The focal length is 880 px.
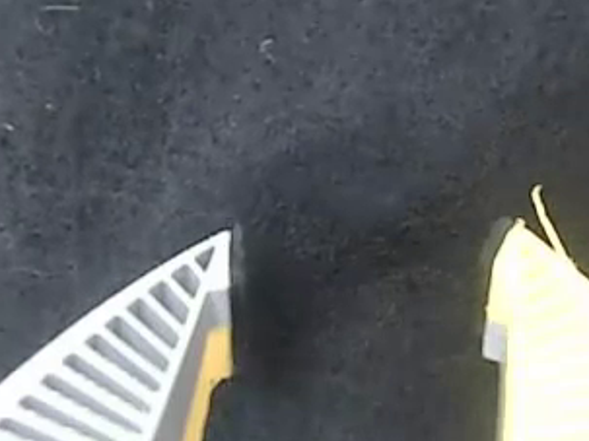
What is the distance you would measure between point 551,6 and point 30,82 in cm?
7.4

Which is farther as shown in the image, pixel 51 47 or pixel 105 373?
pixel 51 47

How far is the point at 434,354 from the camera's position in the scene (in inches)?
5.16

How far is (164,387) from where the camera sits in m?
0.097

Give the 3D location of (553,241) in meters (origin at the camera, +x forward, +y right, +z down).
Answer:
(0.128, 0.037, 0.003)

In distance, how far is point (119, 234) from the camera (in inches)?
4.98

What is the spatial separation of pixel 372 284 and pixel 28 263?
0.049m

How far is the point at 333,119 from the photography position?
125mm

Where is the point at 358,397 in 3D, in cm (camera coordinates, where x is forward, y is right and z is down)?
(13.2, 0.9, 2.5)

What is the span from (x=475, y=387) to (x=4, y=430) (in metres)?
0.069

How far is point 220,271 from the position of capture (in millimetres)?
115

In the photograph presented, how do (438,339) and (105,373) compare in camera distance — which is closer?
(105,373)

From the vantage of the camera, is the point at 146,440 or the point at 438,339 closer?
the point at 146,440

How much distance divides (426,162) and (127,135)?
1.68 inches

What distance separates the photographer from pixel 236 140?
125 millimetres

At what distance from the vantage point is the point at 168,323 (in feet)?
0.349

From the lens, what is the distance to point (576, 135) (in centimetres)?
12.6

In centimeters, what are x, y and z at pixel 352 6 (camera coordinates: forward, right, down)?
(12.2, 0.8, -3.0)

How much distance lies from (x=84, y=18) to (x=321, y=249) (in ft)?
0.154

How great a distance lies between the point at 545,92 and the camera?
12.5 centimetres

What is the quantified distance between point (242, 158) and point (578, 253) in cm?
5.0
